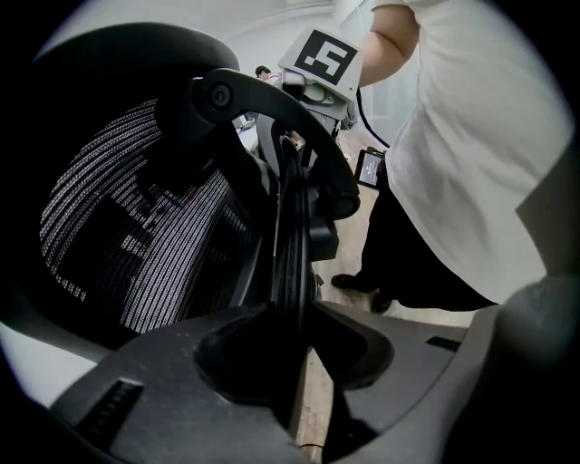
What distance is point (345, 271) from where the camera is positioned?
45.87 inches

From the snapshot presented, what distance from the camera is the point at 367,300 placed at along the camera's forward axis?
3.249 ft

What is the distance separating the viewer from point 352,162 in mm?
1965

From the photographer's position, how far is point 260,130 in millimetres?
154

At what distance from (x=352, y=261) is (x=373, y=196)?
36.14 inches

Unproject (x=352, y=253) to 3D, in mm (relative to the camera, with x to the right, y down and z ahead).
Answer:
(589, 201, 1231)

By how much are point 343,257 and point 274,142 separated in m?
1.247

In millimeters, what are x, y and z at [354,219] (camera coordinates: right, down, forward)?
(700, -137, 1423)

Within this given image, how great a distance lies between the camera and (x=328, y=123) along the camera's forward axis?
0.151 meters

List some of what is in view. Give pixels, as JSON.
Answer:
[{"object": "thin black rail", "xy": [293, 227]}]

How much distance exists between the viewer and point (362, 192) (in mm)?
1607

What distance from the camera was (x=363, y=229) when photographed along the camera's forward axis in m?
1.326

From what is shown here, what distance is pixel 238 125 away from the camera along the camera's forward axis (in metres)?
2.098

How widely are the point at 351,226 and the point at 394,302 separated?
848 millimetres
